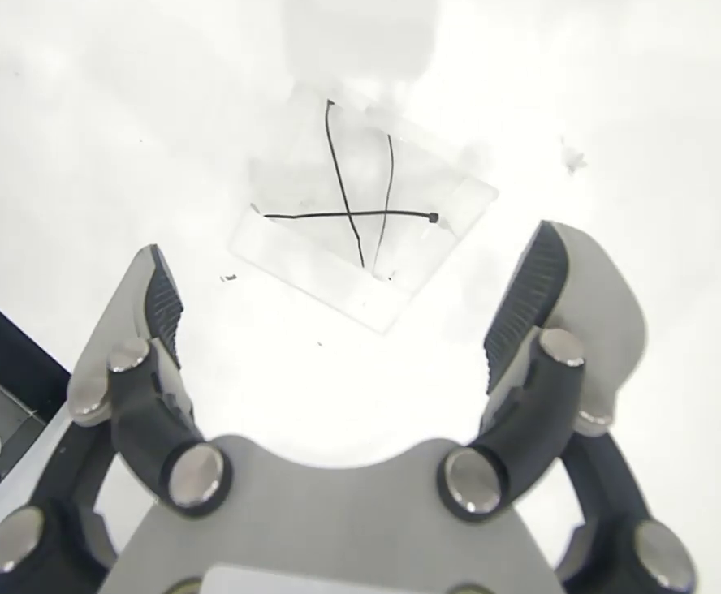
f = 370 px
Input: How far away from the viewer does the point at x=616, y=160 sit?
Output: Close to 0.162 m.
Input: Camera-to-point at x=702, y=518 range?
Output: About 0.294 m.
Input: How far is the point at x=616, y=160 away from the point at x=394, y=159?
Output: Around 0.100 m.
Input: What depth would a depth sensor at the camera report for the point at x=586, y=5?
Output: About 0.128 m.
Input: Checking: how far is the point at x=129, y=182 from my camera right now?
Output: Maybe 0.203 m.
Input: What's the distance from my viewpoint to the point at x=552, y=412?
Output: 0.074 m or so.
